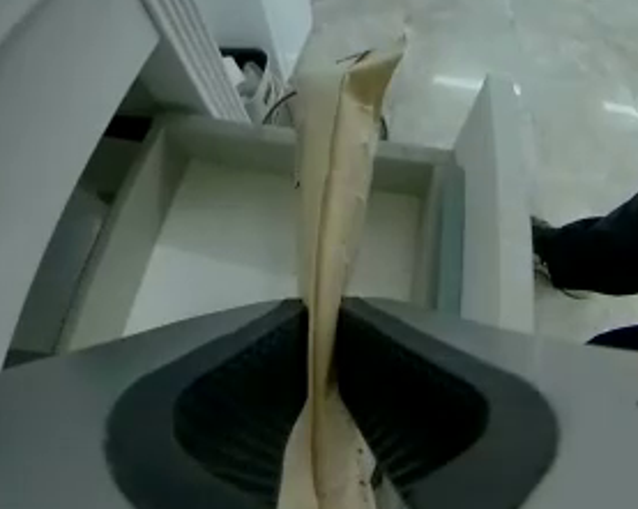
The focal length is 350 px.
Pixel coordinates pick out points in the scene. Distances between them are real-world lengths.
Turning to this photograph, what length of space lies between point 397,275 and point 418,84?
84.2 centimetres

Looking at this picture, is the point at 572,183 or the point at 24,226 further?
the point at 572,183

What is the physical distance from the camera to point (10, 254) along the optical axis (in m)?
0.129

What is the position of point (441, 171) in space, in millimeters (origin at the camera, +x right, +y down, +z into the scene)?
(86, -54, 231)

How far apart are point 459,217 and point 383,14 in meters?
1.111

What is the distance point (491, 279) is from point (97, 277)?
0.788 feet

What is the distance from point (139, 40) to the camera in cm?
16.5

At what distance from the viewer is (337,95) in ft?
0.352

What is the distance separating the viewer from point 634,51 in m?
0.877

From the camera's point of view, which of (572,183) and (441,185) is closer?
(441,185)

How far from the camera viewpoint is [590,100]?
2.808ft

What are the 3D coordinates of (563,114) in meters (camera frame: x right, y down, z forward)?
(0.745, -0.370, 0.856)

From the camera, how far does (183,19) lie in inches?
7.49

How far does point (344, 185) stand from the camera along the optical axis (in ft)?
0.362

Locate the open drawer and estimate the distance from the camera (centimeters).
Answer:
(201, 247), 28.7 centimeters

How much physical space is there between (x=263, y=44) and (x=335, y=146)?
797mm

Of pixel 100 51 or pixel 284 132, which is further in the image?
pixel 284 132

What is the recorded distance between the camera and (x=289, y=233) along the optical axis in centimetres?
28.4
